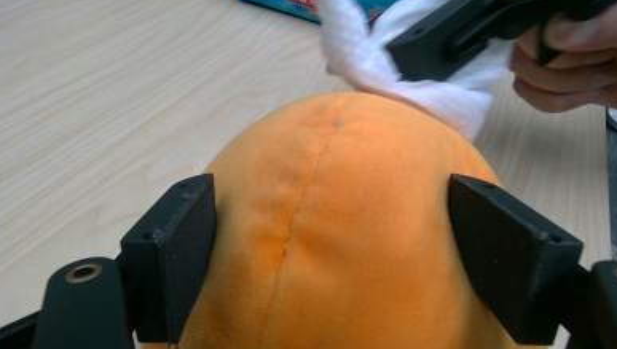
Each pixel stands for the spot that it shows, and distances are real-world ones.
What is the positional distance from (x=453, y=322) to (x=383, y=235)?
2.5cm

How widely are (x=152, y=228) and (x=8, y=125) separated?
0.23m

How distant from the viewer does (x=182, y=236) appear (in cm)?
7.2

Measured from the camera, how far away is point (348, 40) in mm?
118

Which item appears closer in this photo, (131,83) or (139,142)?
(139,142)

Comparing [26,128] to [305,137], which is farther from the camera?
[26,128]

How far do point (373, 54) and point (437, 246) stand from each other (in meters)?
0.07

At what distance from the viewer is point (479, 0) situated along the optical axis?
0.391 ft

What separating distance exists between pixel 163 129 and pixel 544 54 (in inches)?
8.52

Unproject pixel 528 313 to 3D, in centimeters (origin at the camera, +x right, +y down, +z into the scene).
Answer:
(4.3, 2.7, 6.9)

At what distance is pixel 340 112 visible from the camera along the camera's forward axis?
0.10 meters

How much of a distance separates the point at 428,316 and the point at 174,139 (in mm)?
196

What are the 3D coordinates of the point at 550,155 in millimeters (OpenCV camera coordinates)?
(170, -13, 246)

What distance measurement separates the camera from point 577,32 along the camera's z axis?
0.431 ft

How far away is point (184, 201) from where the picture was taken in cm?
7.8

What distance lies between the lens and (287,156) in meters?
0.09

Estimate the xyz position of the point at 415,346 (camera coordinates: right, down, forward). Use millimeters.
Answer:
(23, 37, 75)

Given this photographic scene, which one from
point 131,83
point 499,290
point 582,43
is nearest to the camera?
point 499,290

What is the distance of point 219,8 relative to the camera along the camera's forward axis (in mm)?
351

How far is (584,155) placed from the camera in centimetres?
24.9

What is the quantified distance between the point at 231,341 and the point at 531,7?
0.468ft

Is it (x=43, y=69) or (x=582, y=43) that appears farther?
(x=43, y=69)

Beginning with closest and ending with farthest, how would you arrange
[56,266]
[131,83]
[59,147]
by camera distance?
[56,266]
[59,147]
[131,83]
